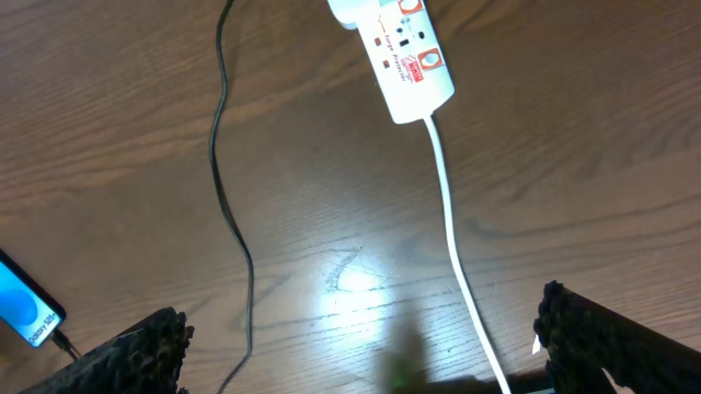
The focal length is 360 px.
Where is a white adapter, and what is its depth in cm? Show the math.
Location: (390, 21)
Edge pixels: (371, 61), (432, 28)
Apparent size = sqrt((432 - 371)**2 + (61 - 28)**2) = 69 px
Actual size ~ 6.3 cm
Distance from the camera = focal length * actual size / apparent size = 360 * 6.3 / 69 = 32.9 cm
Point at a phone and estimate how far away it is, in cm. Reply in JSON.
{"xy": [33, 312], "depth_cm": 47.5}
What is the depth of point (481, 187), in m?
0.371
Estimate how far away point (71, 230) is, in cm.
45.2
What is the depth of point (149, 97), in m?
0.403
